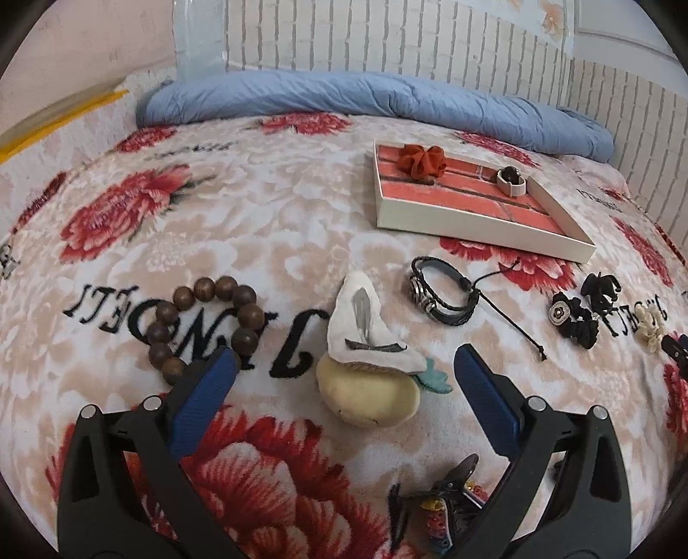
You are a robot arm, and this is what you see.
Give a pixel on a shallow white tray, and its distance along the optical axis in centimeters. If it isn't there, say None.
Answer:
(481, 226), 25.2 cm
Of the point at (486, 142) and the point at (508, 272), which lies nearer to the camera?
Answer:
point at (508, 272)
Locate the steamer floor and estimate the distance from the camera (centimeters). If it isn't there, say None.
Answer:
None
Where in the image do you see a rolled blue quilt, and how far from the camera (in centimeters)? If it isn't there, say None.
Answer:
(366, 97), 69.1 cm
